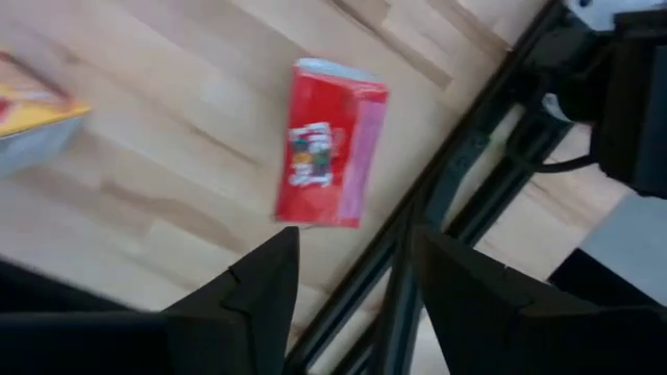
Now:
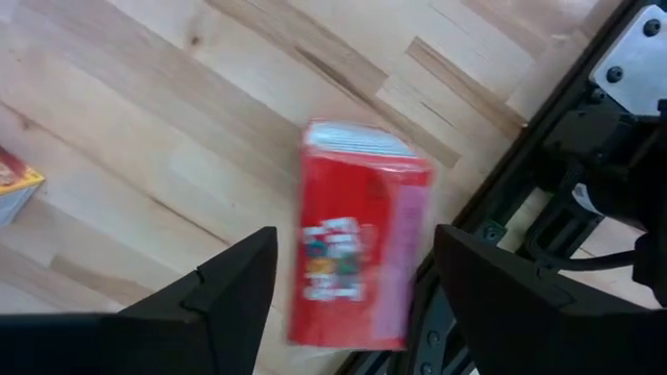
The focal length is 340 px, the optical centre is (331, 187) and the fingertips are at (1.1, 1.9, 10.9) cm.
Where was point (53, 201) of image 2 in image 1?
[100, 130]
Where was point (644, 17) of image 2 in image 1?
out of view
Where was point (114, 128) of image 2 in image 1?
[150, 61]
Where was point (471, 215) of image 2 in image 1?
[461, 131]
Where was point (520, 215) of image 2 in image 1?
[501, 128]
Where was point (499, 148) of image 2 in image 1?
[486, 71]
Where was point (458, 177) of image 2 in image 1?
[450, 97]
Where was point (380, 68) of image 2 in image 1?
out of view
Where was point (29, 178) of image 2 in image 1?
[78, 108]
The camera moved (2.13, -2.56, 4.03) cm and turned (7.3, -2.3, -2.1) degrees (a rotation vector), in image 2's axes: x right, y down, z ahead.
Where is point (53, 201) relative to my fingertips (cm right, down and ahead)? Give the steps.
Match in image 1: (100, 130)
Lens distortion: small
Without the rotation = (100, 130) rotated by (-7.3, 2.3, 2.1) degrees = (124, 167)
Disparity in x = 124 − 53 = 71 px
Pixels from centre = 124 − 331 = -207 px
Depth = (focal length × move right − pixels from centre × move ahead) ÷ disparity = (340 × 2.13 − (-207) × 4.03) ÷ 71 = (724.2 − (-834.21)) ÷ 71 = 1558.41 ÷ 71 = 21.9 cm
Right of the camera ≈ -18.2 cm
Down from the camera ≈ 0.9 cm
Offset = (right, down, depth) − fingertips = (-18.2, 0.9, 21.9) − (1.1, 1.9, 10.9) = (-19.3, -1.0, 11.0) cm
Between the fingers? no
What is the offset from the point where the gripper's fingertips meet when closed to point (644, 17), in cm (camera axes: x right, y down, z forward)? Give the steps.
Match in image 1: out of view, so can't triangulate
Depth by eye ≈ 18.9 cm
Right of the camera ≈ 17.6 cm
Down from the camera ≈ -9.6 cm
Offset = (right, down, depth) − fingertips = (17.6, -9.6, 18.9) − (1.1, 1.9, 10.9) = (16.5, -11.5, 8.0) cm
Between the fingers? no
